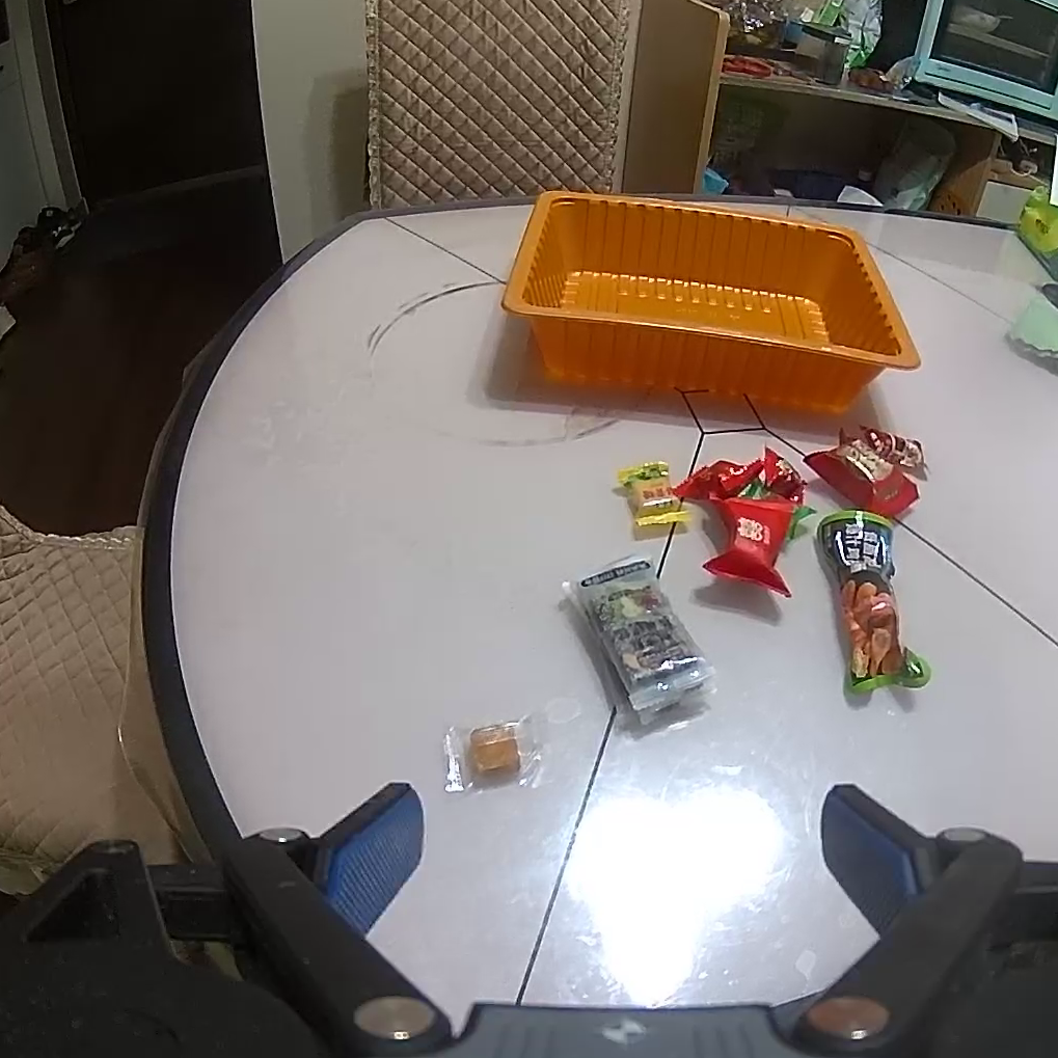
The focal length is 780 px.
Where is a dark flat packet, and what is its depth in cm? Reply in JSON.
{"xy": [640, 643], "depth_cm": 36.6}
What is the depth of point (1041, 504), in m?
0.503
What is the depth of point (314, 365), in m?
0.517
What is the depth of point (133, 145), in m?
2.172
